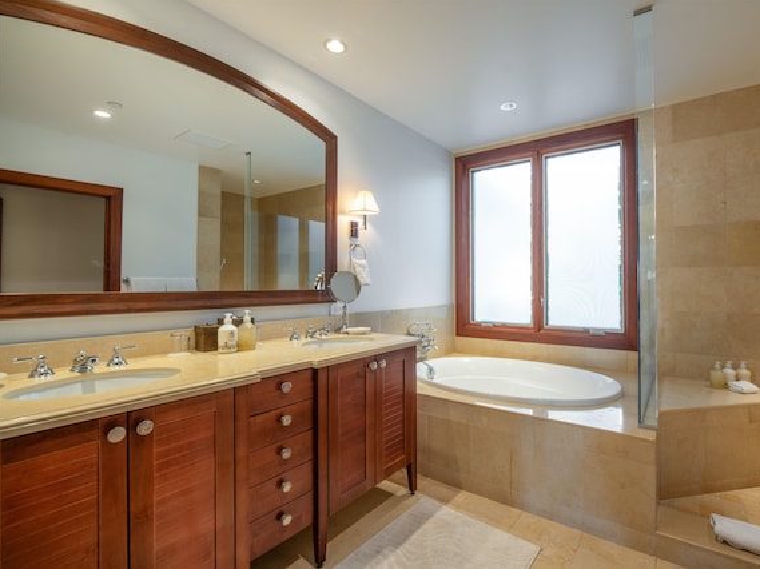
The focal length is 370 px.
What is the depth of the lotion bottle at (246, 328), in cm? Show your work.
Opposite edges: (247, 309), (247, 351)
Actual size ≈ 18.5 cm
Apparent size = 351 - 309 = 42 px
Distance from the camera = focal length × actual size / apparent size = 370 × 18.5 / 42 = 163.0 cm
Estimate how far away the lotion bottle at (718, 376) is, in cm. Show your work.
Opposite edges: (715, 361), (719, 388)
Actual size ≈ 18.1 cm
Apparent size = √((719 - 715)² + (388 - 361)²) = 27 px
Distance from the camera = focal length × actual size / apparent size = 370 × 18.1 / 27 = 248.0 cm
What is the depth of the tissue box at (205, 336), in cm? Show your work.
Opposite edges: (207, 323), (206, 351)
Actual size ≈ 12.4 cm
Apparent size = √((207 - 206)² + (351 - 323)²) = 28 px
Distance from the camera = focal length × actual size / apparent size = 370 × 12.4 / 28 = 163.9 cm
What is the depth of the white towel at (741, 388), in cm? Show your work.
Opposite edges: (727, 387), (758, 387)
Actual size ≈ 19.0 cm
Apparent size = 758 - 727 = 31 px
Distance from the camera = focal length × actual size / apparent size = 370 × 19.0 / 31 = 226.8 cm
